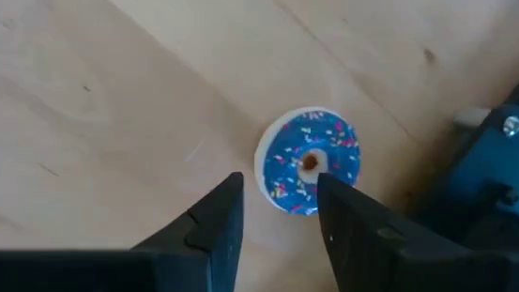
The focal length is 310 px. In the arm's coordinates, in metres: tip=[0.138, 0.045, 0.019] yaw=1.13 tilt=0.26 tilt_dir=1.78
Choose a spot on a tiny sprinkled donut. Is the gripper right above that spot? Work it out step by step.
Tiny sprinkled donut: at (309, 147)
Spot straight below the gripper: (273, 170)
Gap right in the picture ≈ 0.016 m
Gap up in the picture ≈ 0.009 m
Picture right, in the arm's axes = (cos(yaw), sin(yaw)) = (cos(1.13), sin(1.13)) = (0.427, 0.904)
Picture up, in the arm's axes = (-sin(yaw), cos(yaw)) = (-0.904, 0.427)
Move = gap right × picture right + gap up × picture up = 0.016 × (0.427, 0.904) + 0.009 × (-0.904, 0.427) = (-0.001, 0.018) m
Goal = tip + move = (0.138, 0.045) + (-0.001, 0.018) = (0.137, 0.063) m
Length of the move = √((-0.001)² + 0.018²) = 0.018 m
Lined up (within 0.02 m)? 0.018 < 0.02, so yes
